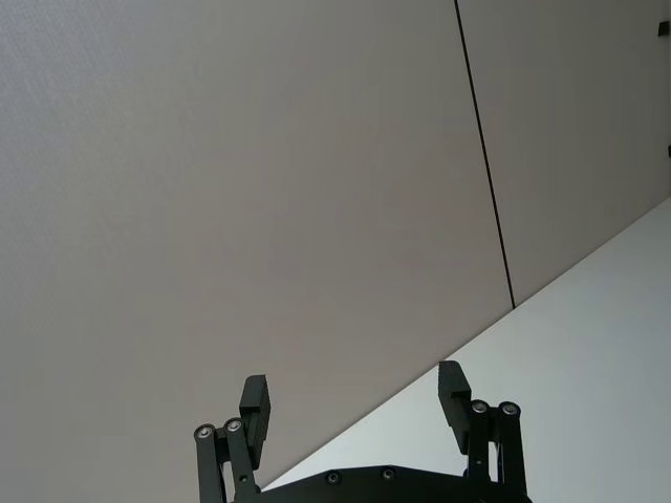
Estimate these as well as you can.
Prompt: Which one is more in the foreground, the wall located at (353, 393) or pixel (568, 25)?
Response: wall located at (353, 393)

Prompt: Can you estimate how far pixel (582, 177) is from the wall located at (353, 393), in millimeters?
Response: 409

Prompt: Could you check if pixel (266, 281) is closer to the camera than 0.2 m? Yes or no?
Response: No.

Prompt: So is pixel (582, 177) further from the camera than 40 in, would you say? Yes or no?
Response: No.

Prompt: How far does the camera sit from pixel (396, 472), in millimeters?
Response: 127

